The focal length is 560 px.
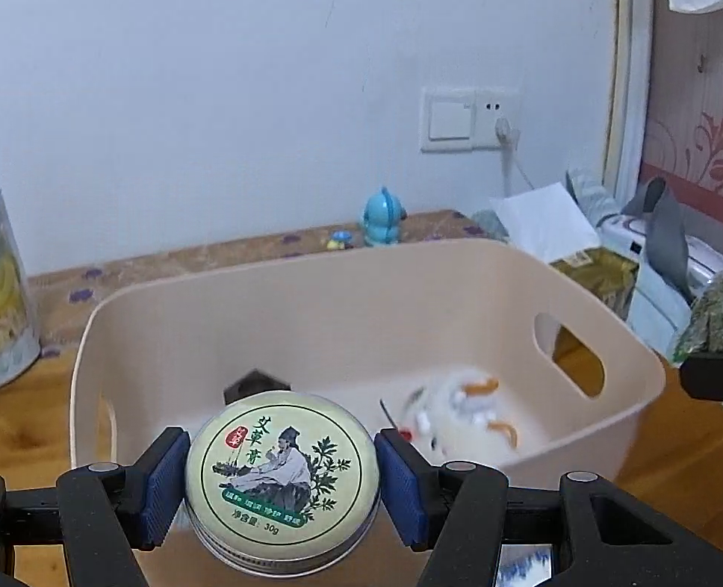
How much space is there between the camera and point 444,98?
2.423ft

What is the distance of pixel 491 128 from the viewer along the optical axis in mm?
791

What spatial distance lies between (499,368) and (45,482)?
348mm

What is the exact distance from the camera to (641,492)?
1.110ft

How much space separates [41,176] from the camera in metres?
0.561

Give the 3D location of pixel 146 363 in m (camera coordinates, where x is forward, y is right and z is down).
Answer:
(0.347, -0.142, 0.046)

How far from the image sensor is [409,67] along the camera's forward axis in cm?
70.0

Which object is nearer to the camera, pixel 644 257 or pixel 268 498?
pixel 268 498

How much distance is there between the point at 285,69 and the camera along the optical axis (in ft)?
2.081

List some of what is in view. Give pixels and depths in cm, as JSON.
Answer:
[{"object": "white painted wall", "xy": [135, 42], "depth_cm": 54.5}, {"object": "tin", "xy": [279, 476], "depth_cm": 12.5}]

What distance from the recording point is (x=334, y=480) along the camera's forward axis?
12.6 cm

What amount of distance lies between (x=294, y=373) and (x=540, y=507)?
1.032ft

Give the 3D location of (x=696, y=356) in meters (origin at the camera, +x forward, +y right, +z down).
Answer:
(0.202, 0.141, 0.025)

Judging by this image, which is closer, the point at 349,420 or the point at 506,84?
the point at 349,420

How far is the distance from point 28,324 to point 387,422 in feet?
1.094

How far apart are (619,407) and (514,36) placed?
630 millimetres

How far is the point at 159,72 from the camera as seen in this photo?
572 mm

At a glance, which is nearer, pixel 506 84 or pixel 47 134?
pixel 47 134
